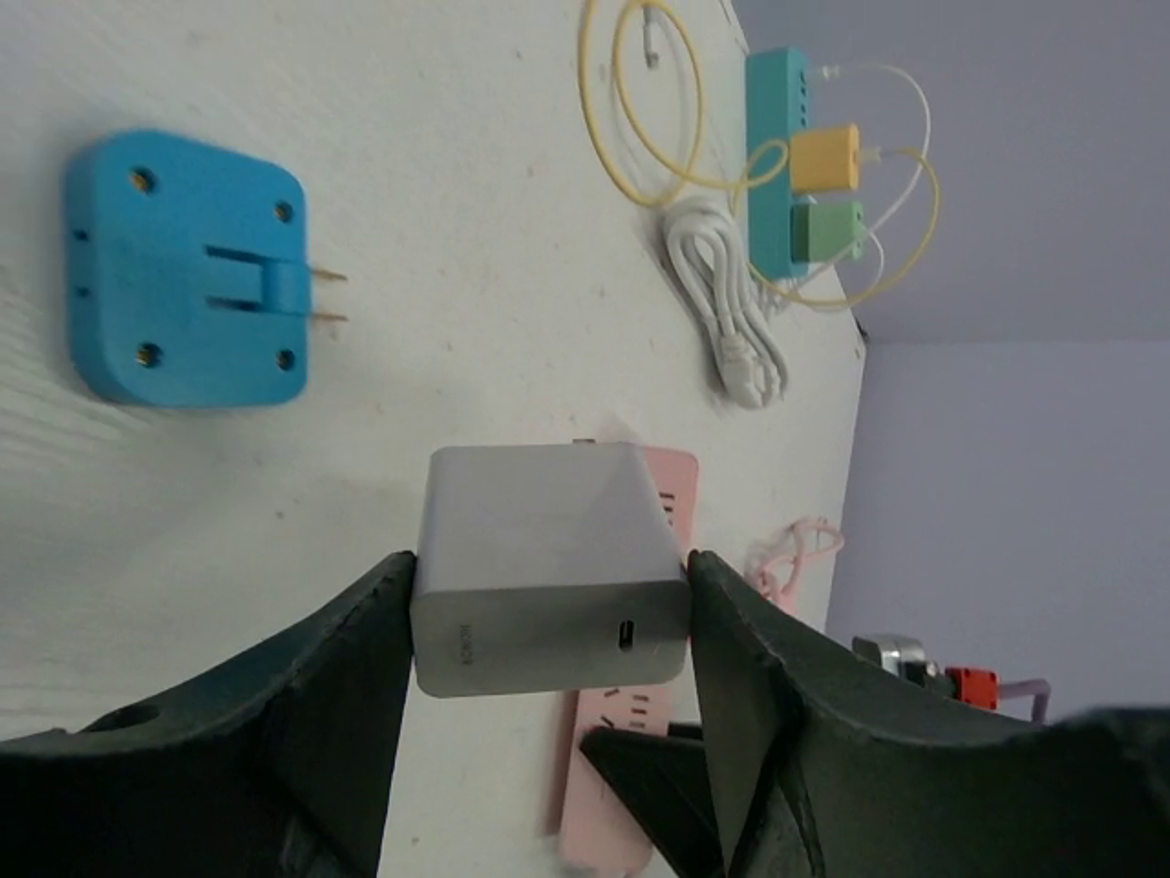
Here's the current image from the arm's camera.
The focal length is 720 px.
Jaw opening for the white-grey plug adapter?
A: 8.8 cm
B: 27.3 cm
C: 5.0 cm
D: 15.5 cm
C

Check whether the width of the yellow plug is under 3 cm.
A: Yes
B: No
B

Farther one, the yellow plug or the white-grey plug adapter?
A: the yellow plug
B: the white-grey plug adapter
A

